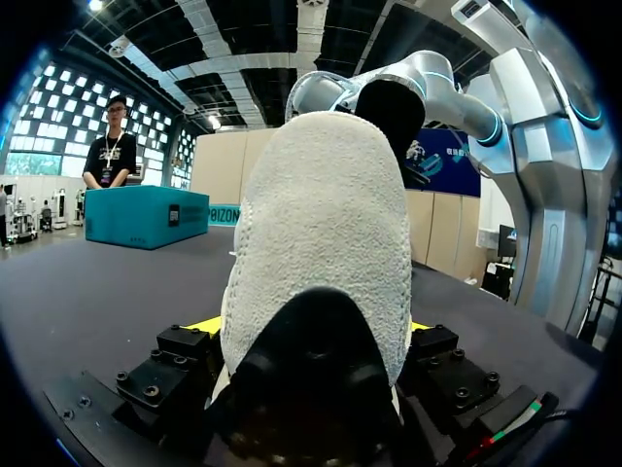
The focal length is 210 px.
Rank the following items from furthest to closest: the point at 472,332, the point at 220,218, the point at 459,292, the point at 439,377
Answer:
the point at 220,218
the point at 459,292
the point at 472,332
the point at 439,377

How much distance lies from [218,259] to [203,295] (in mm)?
168

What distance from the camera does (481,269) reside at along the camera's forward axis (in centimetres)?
211.5

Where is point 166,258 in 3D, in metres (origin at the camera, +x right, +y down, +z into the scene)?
(-0.260, 0.036, 0.309)

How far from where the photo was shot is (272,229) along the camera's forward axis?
0.059 meters

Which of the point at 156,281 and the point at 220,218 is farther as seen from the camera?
the point at 220,218

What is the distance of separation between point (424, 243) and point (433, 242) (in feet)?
0.478

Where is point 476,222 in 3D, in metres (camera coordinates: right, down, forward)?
(2.246, -0.217, 2.075)

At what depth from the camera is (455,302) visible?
8.64 inches

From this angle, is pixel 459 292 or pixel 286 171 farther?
pixel 459 292

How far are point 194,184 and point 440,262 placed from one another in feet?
11.093

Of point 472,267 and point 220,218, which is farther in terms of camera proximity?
point 472,267

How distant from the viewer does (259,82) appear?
4.897 metres

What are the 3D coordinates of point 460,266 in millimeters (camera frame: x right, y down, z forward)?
(2003, 366, 2175)

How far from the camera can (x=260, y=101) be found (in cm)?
551.5

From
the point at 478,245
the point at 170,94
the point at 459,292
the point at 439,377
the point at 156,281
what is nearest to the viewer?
the point at 439,377

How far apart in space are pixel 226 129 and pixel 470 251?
26.126 feet

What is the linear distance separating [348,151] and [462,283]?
380mm

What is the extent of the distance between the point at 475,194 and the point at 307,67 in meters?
5.299

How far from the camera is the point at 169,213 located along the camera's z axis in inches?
16.39

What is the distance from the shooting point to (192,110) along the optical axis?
5.235m

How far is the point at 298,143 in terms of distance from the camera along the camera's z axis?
65 millimetres

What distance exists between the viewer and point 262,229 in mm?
59
